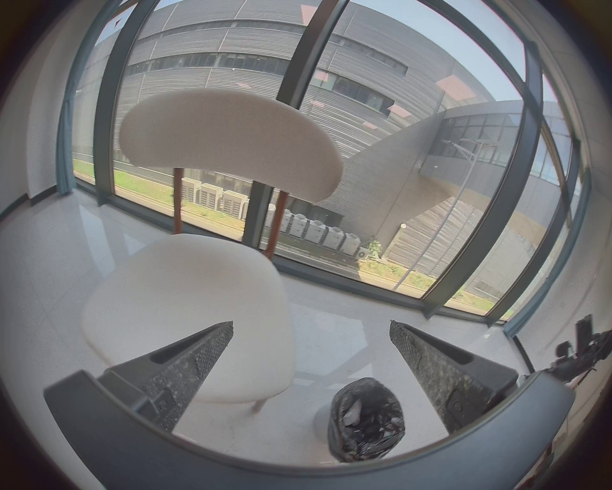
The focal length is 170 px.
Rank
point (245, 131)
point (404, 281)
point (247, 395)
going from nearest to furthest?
point (247, 395)
point (245, 131)
point (404, 281)

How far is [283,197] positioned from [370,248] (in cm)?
78.1

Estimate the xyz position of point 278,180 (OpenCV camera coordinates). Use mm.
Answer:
(-51, -130, 316)

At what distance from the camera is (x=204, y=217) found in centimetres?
93.7

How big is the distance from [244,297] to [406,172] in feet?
3.117

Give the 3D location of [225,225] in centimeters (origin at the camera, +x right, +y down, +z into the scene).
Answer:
(-47.8, -12.1, 95.8)

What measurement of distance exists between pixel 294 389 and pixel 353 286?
748mm

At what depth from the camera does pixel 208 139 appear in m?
0.247

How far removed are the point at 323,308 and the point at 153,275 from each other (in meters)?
0.835

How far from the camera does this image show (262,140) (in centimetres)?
26.3

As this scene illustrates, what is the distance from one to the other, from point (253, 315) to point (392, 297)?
46.13 inches

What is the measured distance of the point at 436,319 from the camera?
1135mm

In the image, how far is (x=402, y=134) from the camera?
66.6 centimetres

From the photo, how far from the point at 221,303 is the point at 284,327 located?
12.0 centimetres

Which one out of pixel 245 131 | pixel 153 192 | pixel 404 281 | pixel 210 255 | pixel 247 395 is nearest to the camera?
pixel 247 395

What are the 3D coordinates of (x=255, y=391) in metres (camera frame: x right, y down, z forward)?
(-0.068, 0.203, 0.181)

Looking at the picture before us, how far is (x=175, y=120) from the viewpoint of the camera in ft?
0.682

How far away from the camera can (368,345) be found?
79.5 centimetres

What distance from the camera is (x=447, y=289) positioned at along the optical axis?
100.5 cm

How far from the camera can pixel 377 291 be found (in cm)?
113.9

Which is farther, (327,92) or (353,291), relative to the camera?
(353,291)

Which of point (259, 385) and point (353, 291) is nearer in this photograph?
point (259, 385)

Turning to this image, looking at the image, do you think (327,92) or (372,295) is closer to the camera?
(327,92)
